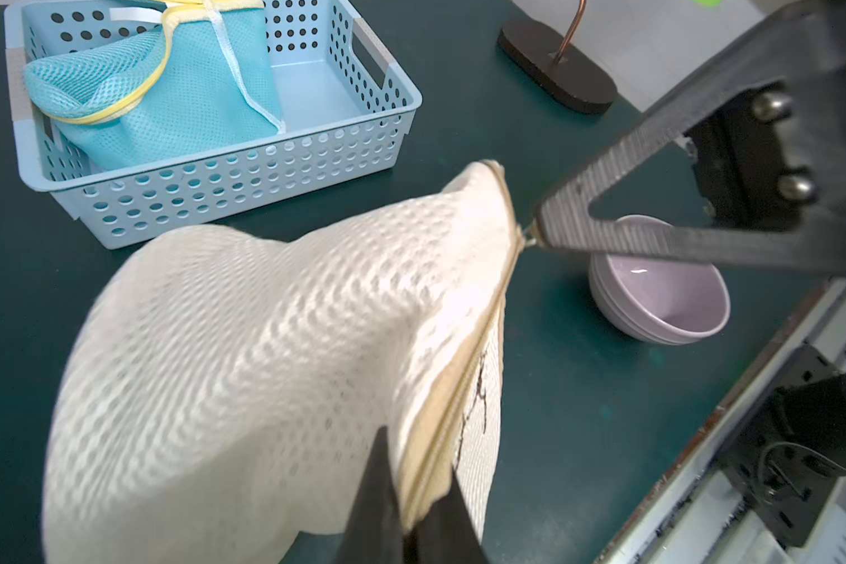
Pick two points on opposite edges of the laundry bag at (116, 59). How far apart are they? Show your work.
True span ≈ 19.7 cm
Opposite edges: (24, 76), (266, 34)
Span in pixels = √((266 − 24)² + (76 − 34)²) = 246 px
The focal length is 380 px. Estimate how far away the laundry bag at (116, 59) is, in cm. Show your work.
Distance from the camera = focal length × true span ÷ span in pixels = 380 × 19.7 ÷ 246 = 30.4 cm
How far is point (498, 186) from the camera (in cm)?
11.2
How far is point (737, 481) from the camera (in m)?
0.301
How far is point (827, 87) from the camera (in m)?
0.088
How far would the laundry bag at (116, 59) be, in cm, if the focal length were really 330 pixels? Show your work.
Distance from the camera = focal length × true span ÷ span in pixels = 330 × 19.7 ÷ 246 = 26.4 cm
